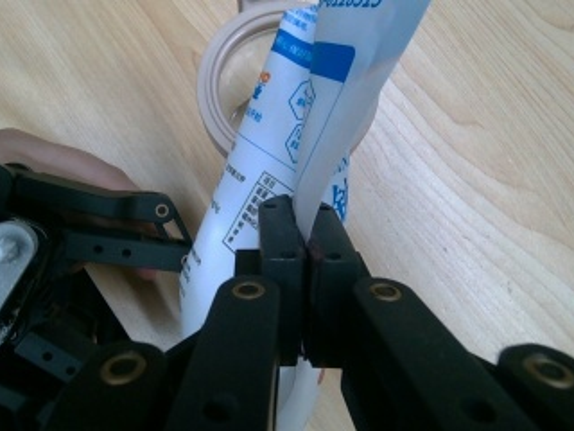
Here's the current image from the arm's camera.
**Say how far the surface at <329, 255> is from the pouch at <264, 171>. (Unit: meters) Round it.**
Just about 0.05 meters.

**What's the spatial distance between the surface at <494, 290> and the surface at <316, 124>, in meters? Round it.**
I'd say 0.22 meters.

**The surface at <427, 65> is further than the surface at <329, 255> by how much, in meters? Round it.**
Something like 0.19 meters.

